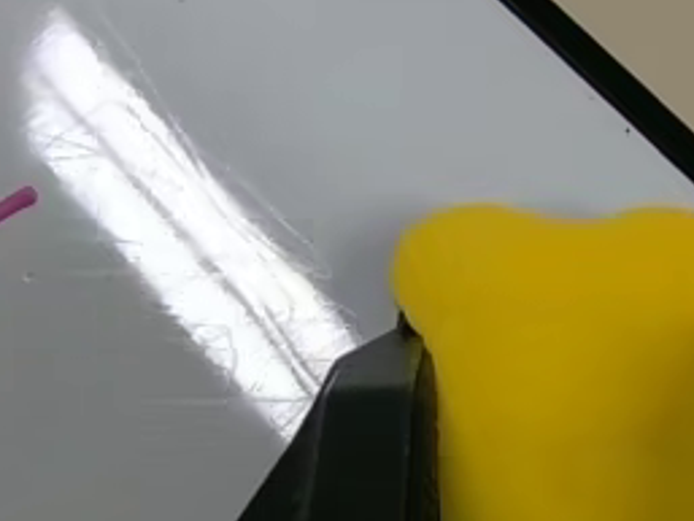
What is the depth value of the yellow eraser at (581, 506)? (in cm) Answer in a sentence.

The yellow eraser at (581, 506) appears at a camera distance of 8.9 centimeters.

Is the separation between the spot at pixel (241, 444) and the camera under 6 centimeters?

no

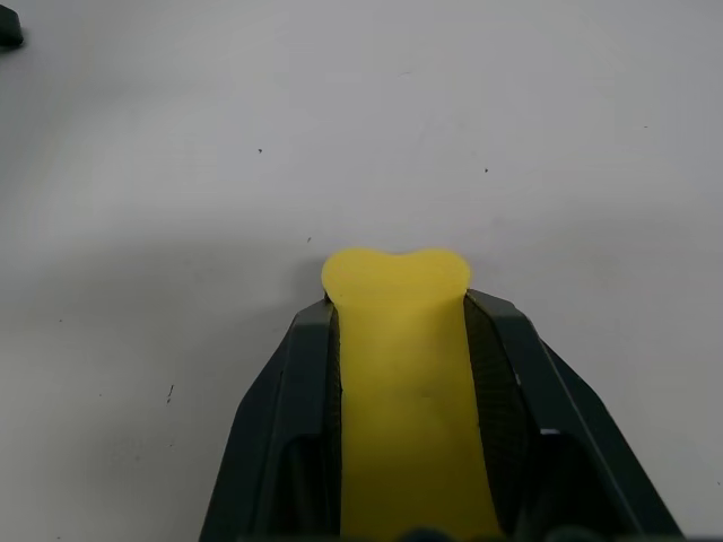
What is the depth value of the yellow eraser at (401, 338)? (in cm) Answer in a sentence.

The yellow eraser at (401, 338) appears at a camera distance of 9.2 centimeters.

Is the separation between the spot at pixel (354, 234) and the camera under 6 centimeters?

no

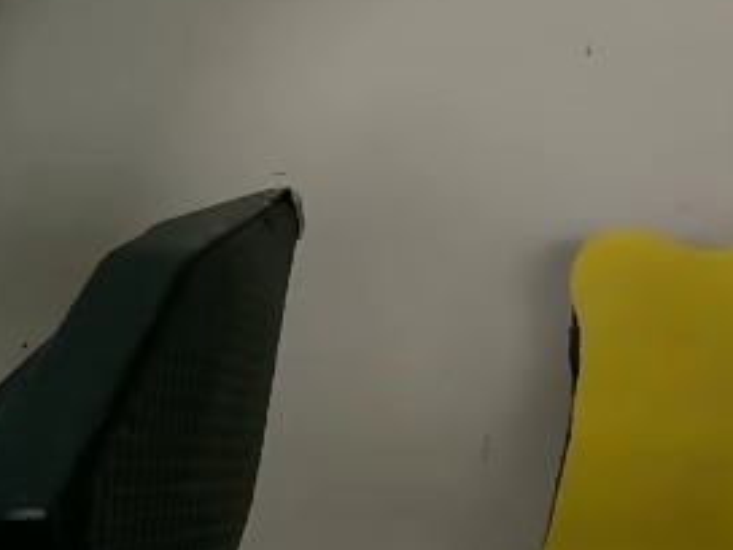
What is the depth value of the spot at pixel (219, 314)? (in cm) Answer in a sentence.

The spot at pixel (219, 314) appears at a camera distance of 8.4 centimeters.

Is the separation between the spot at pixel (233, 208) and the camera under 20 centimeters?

yes

